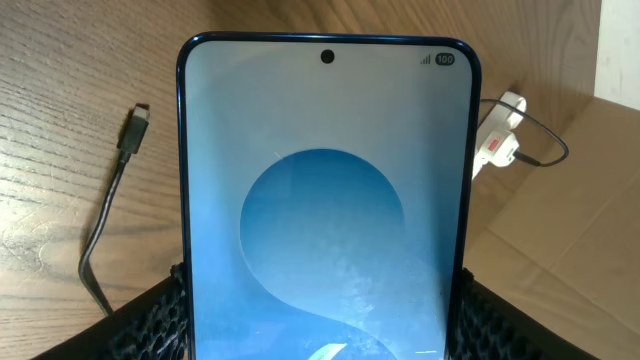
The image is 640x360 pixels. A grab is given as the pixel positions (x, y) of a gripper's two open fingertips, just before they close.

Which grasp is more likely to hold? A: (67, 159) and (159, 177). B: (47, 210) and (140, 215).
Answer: A

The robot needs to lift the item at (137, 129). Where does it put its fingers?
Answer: [[94, 143], [147, 158]]

